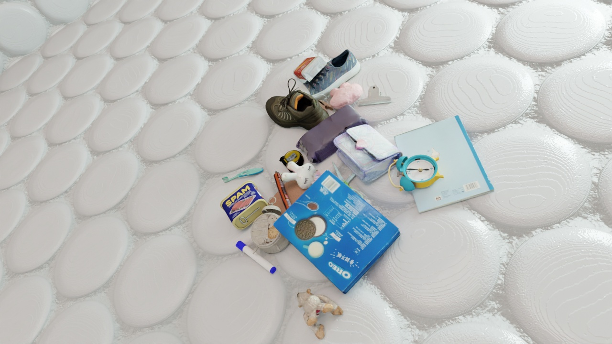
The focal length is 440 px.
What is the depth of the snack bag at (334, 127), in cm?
126.3
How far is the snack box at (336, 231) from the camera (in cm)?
104.8
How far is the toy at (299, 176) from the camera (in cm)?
121.3
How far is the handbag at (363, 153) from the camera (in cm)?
117.7
